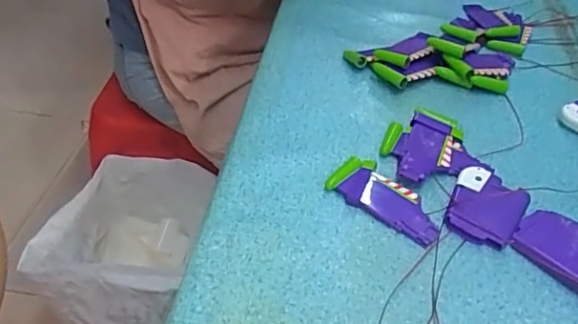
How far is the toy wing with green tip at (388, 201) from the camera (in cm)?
39.9
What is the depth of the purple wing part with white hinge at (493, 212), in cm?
38.9
